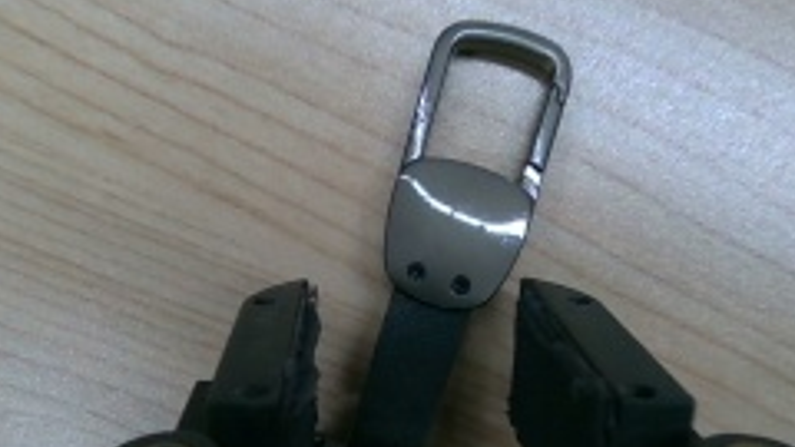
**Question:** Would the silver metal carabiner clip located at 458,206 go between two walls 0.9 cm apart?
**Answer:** No.

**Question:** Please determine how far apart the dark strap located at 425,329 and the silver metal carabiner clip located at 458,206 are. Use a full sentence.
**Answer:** Taking depth into account, the dark strap located at 425,329 and the silver metal carabiner clip located at 458,206 are 21 mm apart.

